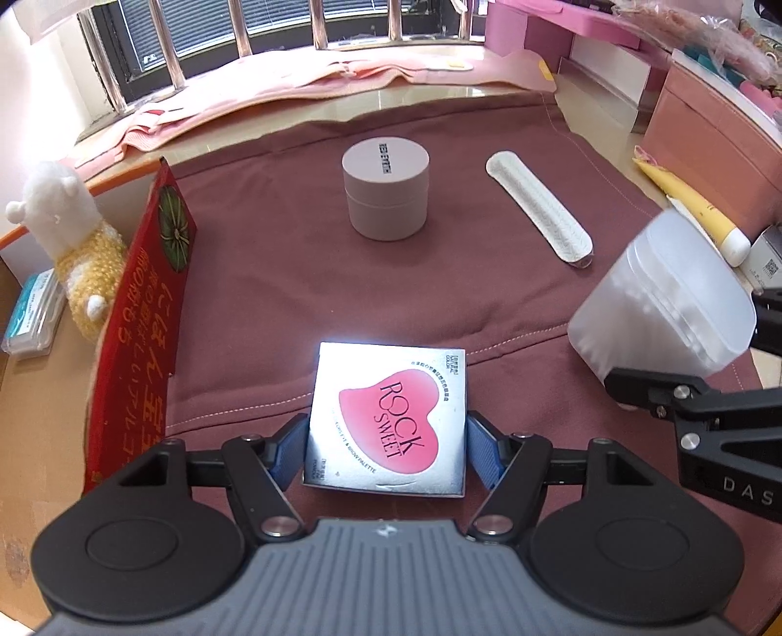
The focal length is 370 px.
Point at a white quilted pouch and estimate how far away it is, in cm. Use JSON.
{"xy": [540, 208], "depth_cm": 24.2}
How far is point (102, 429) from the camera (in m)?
0.11
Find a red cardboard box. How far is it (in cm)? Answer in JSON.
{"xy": [142, 338], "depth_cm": 15.8}
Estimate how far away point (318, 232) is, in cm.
24.4
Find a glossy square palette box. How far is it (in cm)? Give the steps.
Location: (389, 421)
Edges: (310, 415), (464, 423)
Span in pixels = √((464 − 310)² + (423 − 415)²) = 154 px
Actual span ≈ 6.2 cm
Depth = focal length × actual span ÷ span in pixels = 370 × 6.2 ÷ 154 = 14.9 cm
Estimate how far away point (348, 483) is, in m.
0.13
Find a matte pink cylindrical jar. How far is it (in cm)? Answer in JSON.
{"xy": [386, 193], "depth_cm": 20.8}
